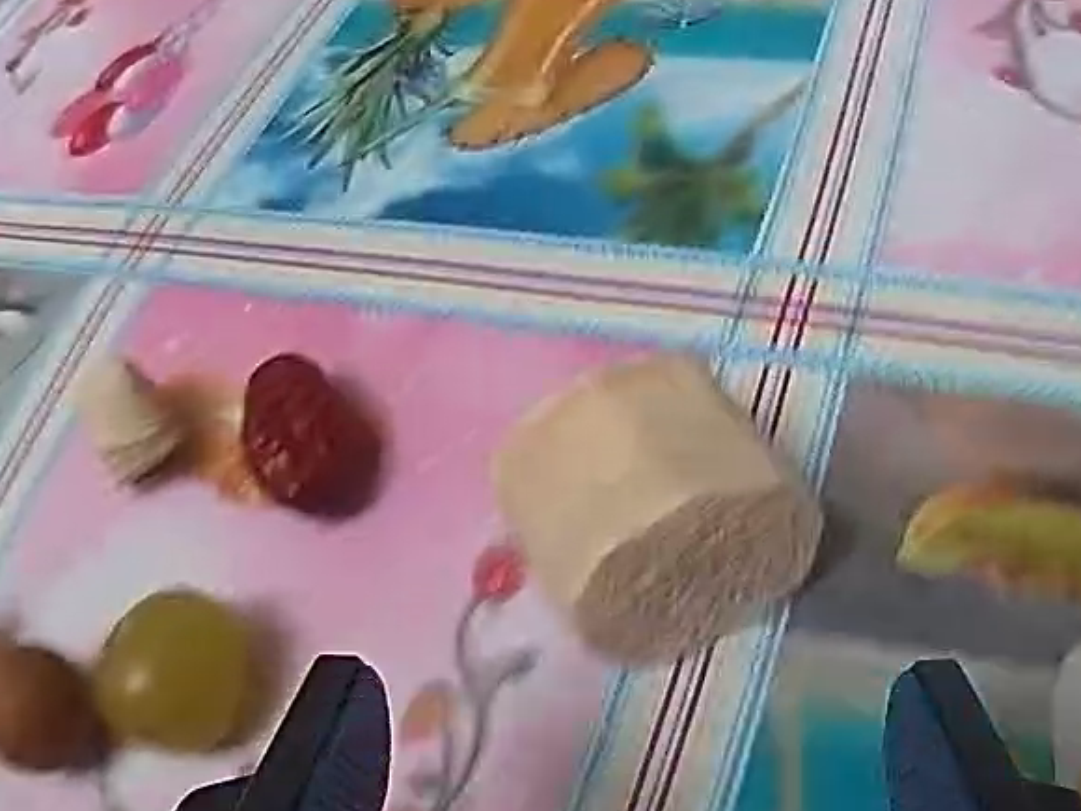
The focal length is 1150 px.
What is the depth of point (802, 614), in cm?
15.9
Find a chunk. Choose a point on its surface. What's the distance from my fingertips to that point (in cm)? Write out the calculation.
Where the fingertips would meet: at (632, 701), depth: about 12.9 cm
Chunk: at (658, 528), depth: about 13.8 cm
Forward = object depth - fingertip depth = 13.8 - 12.9 = 0.9 cm
Right of the fingertips: about 0.3 cm
Down from the fingertips: about -1.9 cm
Straight-line distance = sqrt(forward^2 + right^2 + down^2) = sqrt(0.9^2 + 0.3^2 + (-1.9)^2) = 2.1 cm
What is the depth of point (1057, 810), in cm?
8.7
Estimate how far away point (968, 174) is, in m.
0.202
